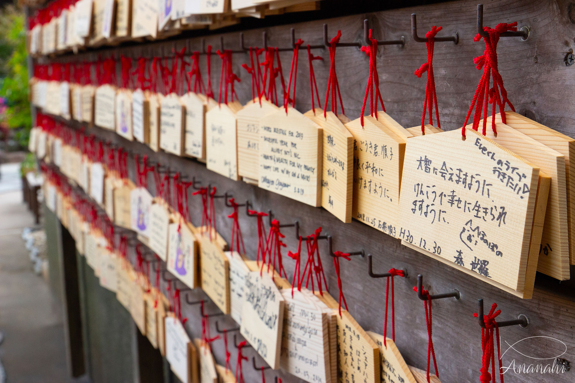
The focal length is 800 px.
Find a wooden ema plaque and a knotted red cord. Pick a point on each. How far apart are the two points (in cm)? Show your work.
Wooden ema plaque: pixel (470, 204), depth ≈ 58.7 cm
Knotted red cord: pixel (485, 80), depth ≈ 58.6 cm
Offset across the image ≈ 9.1 cm
Depth offset = 58.7 - 58.6 = 0.1 cm
Total distance = √(offset across the image² + depth offset²) = √(9.1² + 0.1²) = 9.1 cm
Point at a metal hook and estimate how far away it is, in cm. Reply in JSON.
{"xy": [503, 34], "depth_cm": 60.0}
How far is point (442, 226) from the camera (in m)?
0.612
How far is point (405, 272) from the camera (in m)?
0.769
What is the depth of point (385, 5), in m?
0.751
